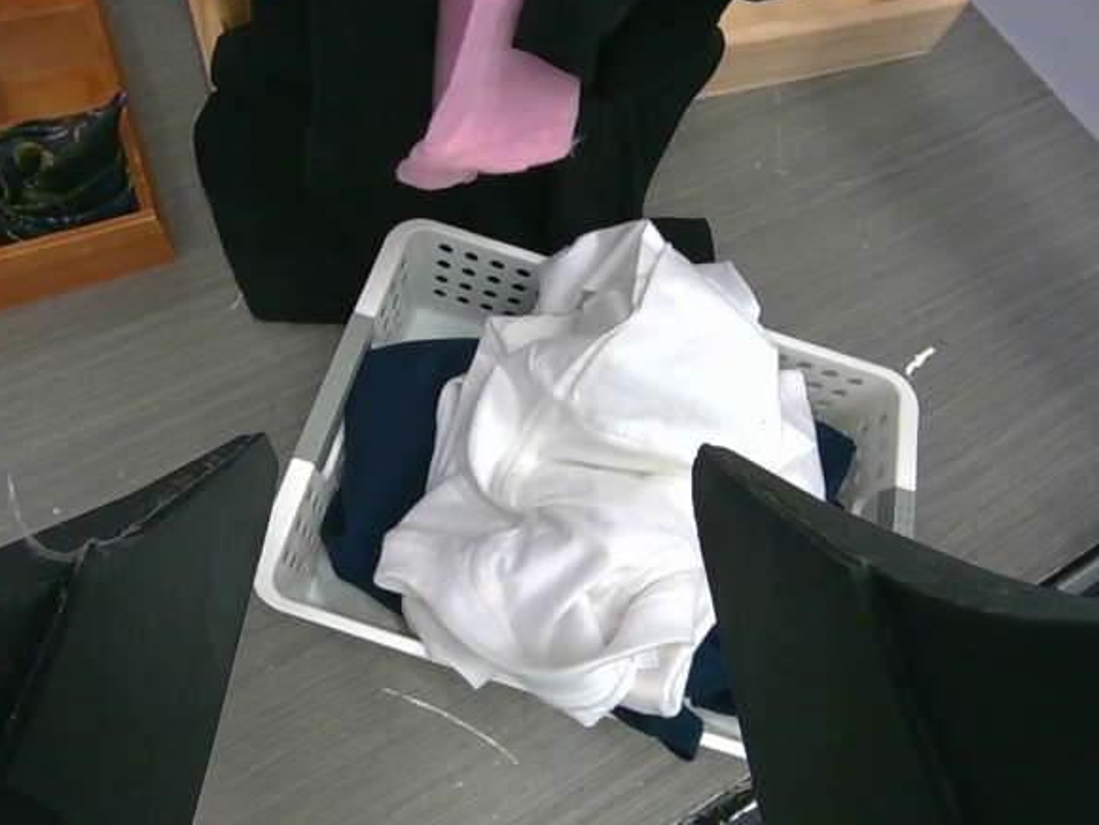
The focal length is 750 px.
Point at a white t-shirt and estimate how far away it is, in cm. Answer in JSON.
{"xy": [607, 465], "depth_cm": 32.5}
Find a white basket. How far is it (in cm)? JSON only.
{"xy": [313, 484], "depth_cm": 34.9}
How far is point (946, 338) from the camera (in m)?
0.512
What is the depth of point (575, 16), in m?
0.199
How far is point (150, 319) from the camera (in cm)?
44.6
